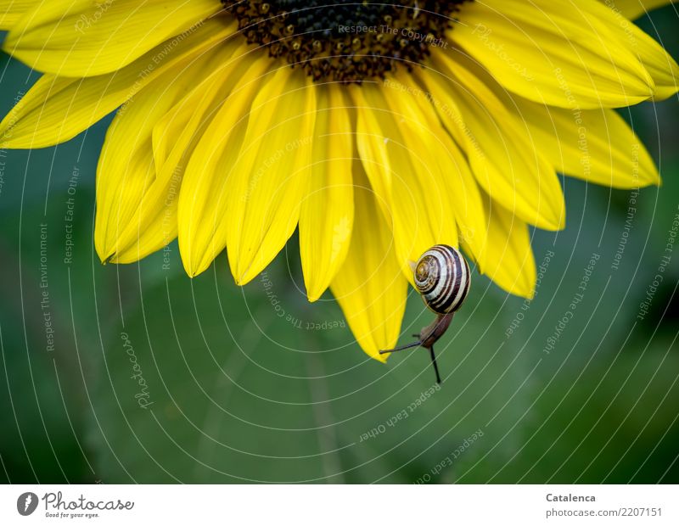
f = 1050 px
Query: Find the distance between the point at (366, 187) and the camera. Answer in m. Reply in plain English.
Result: The point at (366, 187) appears at a camera distance of 0.296 metres.
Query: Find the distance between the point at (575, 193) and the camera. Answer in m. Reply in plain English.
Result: The point at (575, 193) appears at a camera distance of 0.332 metres.
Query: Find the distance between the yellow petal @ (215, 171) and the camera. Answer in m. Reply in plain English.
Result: The yellow petal @ (215, 171) appears at a camera distance of 0.283 metres.
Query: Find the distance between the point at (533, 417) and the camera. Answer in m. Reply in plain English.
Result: The point at (533, 417) appears at a camera distance of 0.337 metres.
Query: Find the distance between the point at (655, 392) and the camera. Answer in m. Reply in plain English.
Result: The point at (655, 392) appears at a camera distance of 0.335 metres.
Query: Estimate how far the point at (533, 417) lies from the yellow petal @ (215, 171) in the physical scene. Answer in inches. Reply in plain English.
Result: The yellow petal @ (215, 171) and the point at (533, 417) are 5.2 inches apart.
